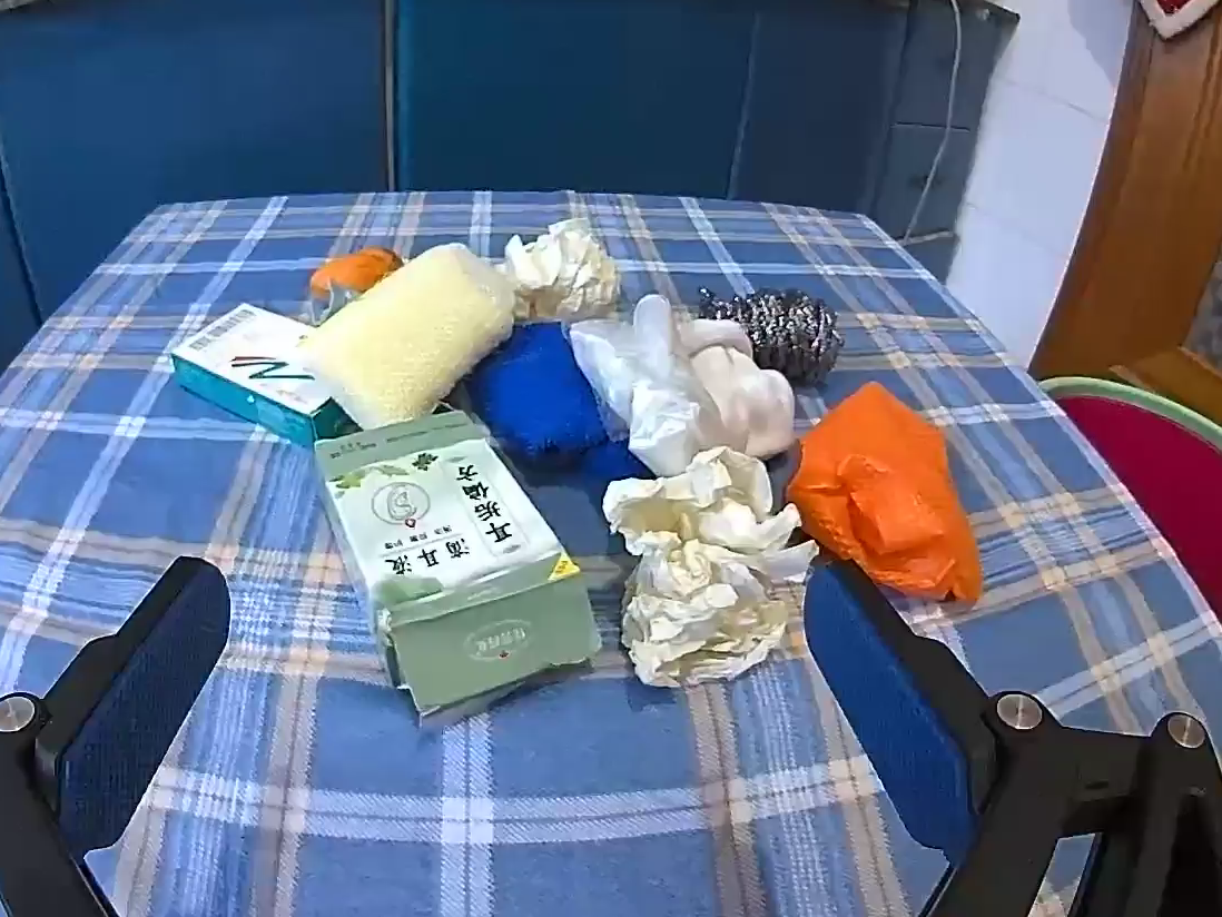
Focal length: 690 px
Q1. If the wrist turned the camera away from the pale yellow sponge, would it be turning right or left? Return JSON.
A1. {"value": "right"}

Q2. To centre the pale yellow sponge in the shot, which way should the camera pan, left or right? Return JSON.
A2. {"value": "left"}

